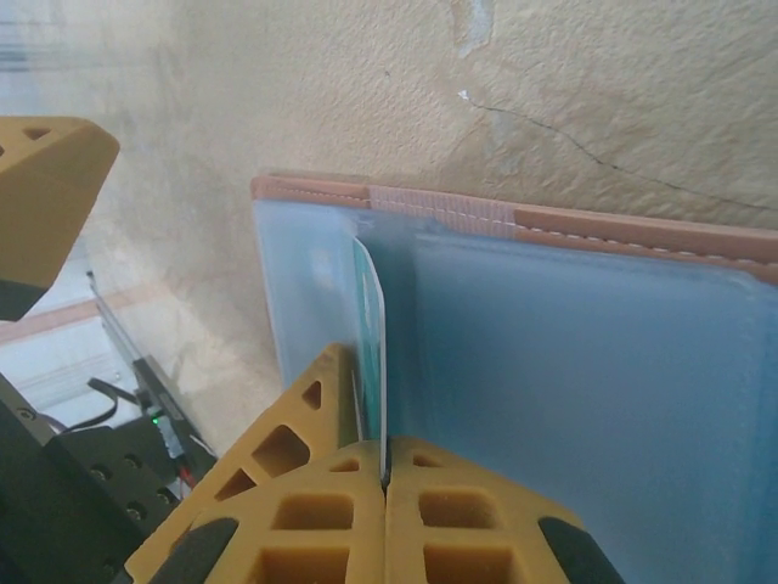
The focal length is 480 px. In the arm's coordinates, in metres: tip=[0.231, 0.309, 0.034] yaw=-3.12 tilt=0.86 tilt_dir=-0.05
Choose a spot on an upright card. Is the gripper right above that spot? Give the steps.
Upright card: at (370, 323)
Where the gripper would land: (462, 415)
Gap right in the image ~ -0.027 m
Gap up in the image ~ 0.015 m
Image right, in the arm's axes = (cos(yaw), sin(yaw)) = (cos(-3.12), sin(-3.12)) = (-1.000, -0.022)
Image up, in the arm's axes = (-sin(yaw), cos(yaw)) = (0.022, -1.000)
Move = gap right * image right + gap up * image up = -0.027 * (-1.000, -0.022) + 0.015 * (0.022, -1.000) = (0.027, -0.014) m
Target = tip + move = (0.231, 0.309) + (0.027, -0.014) = (0.258, 0.295) m
Length of the move = sqrt(0.027**2 + (-0.014)**2) = 0.030 m
Lined up (within 0.02 m)? 0.030 >= 0.02, so no
